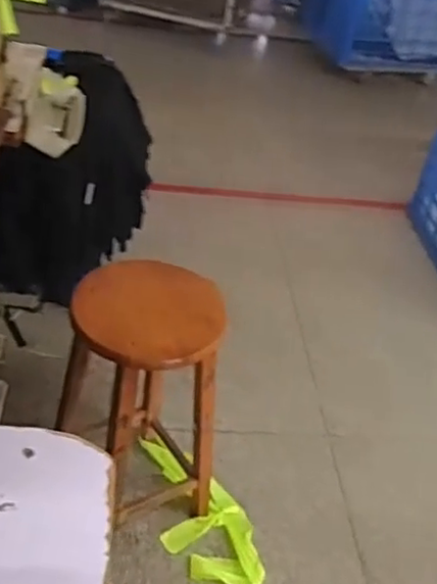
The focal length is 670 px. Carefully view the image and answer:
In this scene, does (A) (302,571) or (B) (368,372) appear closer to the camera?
(A) (302,571)

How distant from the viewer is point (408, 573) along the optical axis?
1.512m

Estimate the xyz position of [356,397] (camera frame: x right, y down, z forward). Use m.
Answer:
(0.364, 0.280, 1.775)

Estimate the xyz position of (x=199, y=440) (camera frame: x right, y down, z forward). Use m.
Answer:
(-0.038, 0.296, 1.322)

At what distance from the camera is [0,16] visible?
1.272 metres

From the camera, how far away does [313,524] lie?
1509mm

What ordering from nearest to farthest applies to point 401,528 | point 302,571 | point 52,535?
point 52,535 < point 302,571 < point 401,528

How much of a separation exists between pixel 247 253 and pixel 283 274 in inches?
5.76

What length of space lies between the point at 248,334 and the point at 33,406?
2.123 feet

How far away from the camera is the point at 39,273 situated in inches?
71.74

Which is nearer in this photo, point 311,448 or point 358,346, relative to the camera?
point 311,448

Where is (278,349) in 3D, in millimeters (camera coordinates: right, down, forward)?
(170, 166, 1917)

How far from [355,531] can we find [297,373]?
479 millimetres

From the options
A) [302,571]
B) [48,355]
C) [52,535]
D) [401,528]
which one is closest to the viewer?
[52,535]

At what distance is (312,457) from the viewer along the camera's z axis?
1651 millimetres

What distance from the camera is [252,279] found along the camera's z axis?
219.6 cm

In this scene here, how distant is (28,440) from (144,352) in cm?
37.7

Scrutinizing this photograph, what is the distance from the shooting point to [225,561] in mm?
1404

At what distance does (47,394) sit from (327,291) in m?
0.982

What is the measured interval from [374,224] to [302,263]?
0.319 metres

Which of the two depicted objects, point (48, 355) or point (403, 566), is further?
point (48, 355)

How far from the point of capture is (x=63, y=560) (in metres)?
0.632

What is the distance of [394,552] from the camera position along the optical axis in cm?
152.2
